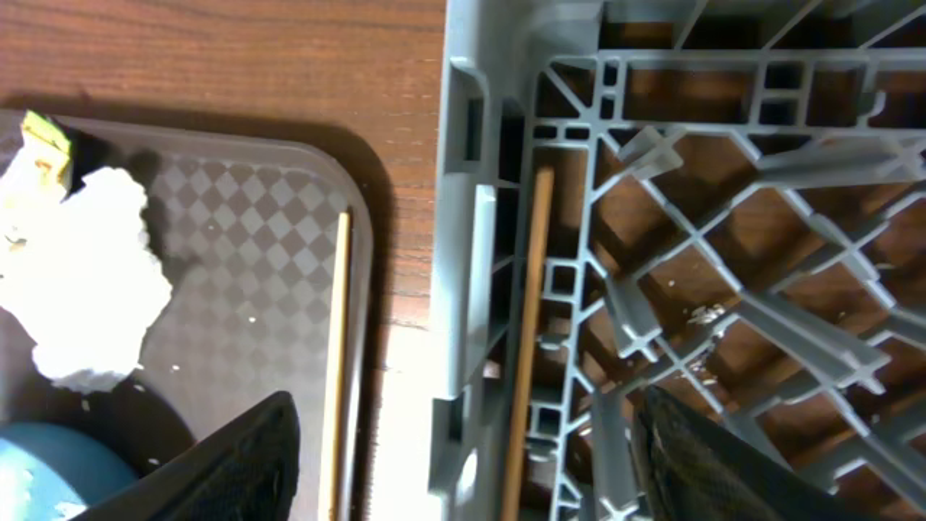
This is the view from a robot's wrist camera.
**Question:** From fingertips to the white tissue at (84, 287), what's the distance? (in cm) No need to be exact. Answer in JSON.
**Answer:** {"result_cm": 28}

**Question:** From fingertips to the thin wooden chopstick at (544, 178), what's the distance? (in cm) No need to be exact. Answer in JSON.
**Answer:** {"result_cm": 14}

